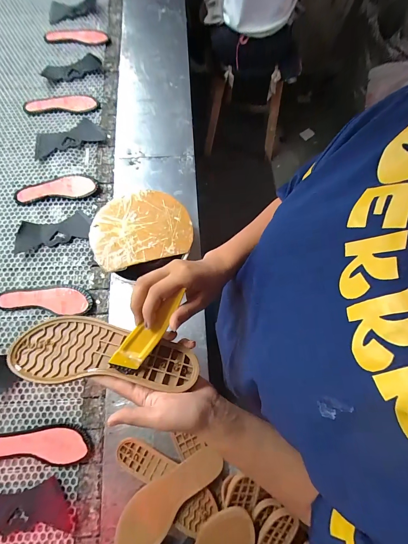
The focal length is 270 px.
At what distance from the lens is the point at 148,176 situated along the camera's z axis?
2.575 feet

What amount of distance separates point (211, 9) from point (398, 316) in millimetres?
1473

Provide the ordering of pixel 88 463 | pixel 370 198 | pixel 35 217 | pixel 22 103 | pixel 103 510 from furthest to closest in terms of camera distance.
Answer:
pixel 22 103 > pixel 35 217 > pixel 88 463 > pixel 103 510 > pixel 370 198

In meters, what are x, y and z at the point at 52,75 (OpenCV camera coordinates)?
(-0.531, -0.689, 0.940)

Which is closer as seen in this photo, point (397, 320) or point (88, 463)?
point (397, 320)

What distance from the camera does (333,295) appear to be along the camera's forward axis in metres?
0.219

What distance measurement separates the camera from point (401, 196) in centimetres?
19.5

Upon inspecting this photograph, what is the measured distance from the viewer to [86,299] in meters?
0.690

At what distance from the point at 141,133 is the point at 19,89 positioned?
490 mm

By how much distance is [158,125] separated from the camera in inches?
33.47

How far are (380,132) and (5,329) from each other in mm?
821

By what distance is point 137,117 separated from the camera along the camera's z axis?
85.4 cm

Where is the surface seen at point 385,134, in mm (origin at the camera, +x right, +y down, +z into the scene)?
(153, -116, 226)

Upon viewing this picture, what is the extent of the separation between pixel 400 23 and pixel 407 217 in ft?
5.615

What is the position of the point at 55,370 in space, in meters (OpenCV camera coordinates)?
(-0.184, 0.123, 0.333)

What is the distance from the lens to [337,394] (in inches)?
7.62

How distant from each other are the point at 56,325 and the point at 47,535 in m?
0.506

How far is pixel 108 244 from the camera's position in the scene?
2.098 ft

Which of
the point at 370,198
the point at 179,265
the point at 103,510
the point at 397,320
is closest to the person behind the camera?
the point at 397,320

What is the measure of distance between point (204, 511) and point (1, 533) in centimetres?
41.3

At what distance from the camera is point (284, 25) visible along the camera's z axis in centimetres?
108.1

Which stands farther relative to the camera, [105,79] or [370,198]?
[105,79]

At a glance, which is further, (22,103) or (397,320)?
(22,103)
